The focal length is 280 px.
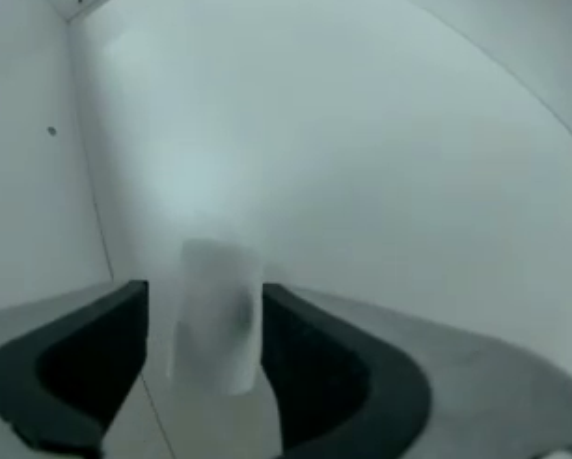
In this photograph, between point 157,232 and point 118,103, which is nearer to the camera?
point 157,232

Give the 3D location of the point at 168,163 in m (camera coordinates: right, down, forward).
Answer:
(-0.073, -0.039, 0.164)

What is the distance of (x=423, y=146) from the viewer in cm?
14.8

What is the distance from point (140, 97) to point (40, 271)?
0.15 metres

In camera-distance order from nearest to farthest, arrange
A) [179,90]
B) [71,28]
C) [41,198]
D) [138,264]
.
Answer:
[41,198] < [138,264] < [179,90] < [71,28]

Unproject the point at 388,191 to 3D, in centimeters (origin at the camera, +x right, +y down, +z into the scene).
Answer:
(5.2, -1.8, 14.7)

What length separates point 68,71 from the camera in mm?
189

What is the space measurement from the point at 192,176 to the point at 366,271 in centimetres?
10.7

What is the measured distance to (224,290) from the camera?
0.15 meters

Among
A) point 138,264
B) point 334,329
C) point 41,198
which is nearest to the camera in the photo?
point 334,329

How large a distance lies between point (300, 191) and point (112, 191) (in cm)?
12.2

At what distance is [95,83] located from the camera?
18.9cm

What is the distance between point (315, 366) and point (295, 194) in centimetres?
8.7

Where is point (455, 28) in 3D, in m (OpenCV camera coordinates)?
(0.123, -0.121, 0.153)

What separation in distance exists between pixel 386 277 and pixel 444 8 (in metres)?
0.17

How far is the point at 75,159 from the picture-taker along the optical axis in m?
0.16

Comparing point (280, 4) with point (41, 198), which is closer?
point (41, 198)

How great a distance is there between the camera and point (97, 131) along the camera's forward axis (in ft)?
0.58

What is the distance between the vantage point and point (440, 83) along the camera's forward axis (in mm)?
152

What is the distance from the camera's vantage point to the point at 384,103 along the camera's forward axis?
0.15m

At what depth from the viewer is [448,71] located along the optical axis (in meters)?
0.15

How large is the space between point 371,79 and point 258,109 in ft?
0.24

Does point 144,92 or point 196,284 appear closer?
point 196,284
